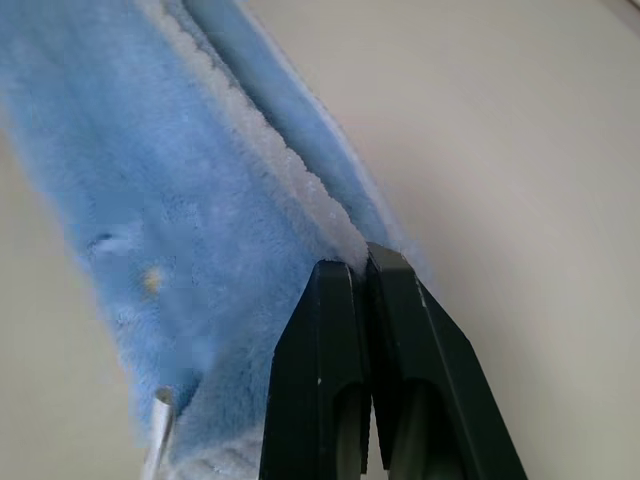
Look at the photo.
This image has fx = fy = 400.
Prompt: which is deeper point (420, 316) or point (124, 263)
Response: Point (124, 263)

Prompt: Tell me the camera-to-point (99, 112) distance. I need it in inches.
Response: Roughly 5.6 inches

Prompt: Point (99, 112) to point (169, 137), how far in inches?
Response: Roughly 1.4 inches

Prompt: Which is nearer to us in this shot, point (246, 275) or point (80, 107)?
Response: Point (246, 275)

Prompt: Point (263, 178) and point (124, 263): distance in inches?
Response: Roughly 2.2 inches

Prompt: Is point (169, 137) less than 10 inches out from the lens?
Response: Yes

